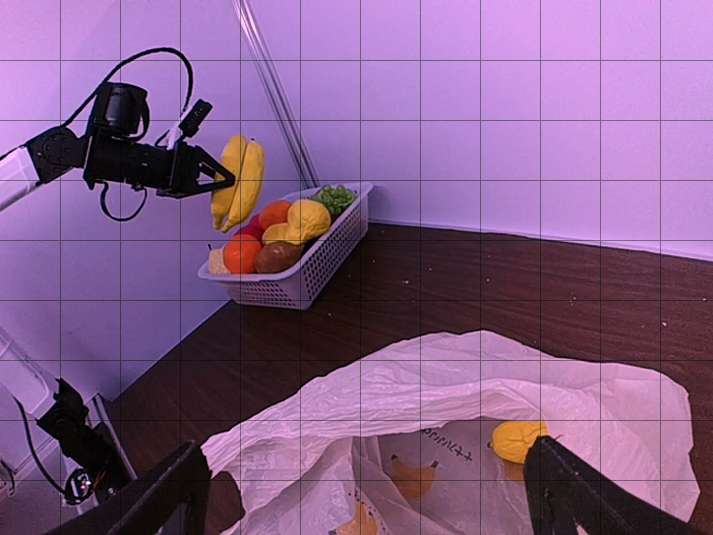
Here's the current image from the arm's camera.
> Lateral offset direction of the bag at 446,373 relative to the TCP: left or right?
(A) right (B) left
A
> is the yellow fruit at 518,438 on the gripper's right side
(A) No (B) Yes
B
